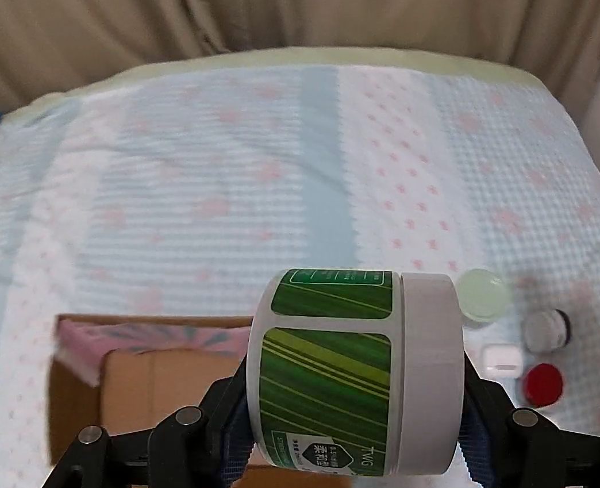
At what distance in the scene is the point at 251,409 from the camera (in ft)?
0.283

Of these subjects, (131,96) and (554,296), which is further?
(131,96)

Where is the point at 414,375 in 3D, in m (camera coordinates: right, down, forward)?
(0.026, 0.031, 0.077)

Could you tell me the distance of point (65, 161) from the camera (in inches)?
23.56

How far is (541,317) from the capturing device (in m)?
0.350

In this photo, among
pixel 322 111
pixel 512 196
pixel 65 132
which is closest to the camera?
pixel 512 196

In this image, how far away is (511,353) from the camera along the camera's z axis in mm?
356

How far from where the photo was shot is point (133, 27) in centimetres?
68.3

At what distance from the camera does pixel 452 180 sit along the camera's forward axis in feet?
1.642

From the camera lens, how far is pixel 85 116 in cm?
66.4

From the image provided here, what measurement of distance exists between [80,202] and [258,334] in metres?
0.599

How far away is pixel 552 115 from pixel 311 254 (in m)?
0.601

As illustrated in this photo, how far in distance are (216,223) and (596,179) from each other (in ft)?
2.271

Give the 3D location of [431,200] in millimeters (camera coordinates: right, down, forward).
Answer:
(189, -65, 486)

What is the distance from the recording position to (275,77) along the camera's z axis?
0.646 meters

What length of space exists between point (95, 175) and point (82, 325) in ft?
1.091

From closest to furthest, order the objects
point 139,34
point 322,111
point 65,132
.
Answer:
point 322,111, point 65,132, point 139,34

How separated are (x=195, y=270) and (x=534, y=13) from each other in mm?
911

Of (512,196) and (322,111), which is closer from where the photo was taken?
(512,196)

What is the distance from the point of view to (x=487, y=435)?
6.3 centimetres

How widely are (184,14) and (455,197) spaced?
2.312ft

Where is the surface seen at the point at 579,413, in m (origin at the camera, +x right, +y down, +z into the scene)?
(0.346, 0.217, 0.306)

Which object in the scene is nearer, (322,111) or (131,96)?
(322,111)
